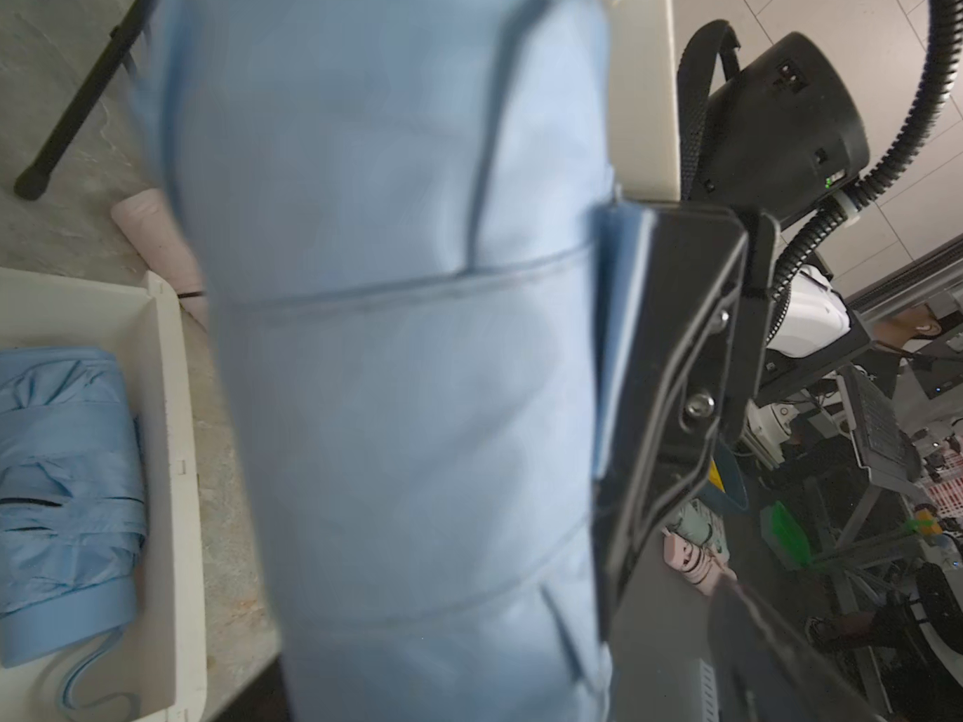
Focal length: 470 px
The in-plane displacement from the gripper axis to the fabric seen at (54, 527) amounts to 0.27 m left and 0.12 m down.
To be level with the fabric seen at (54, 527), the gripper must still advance 0.12 m.
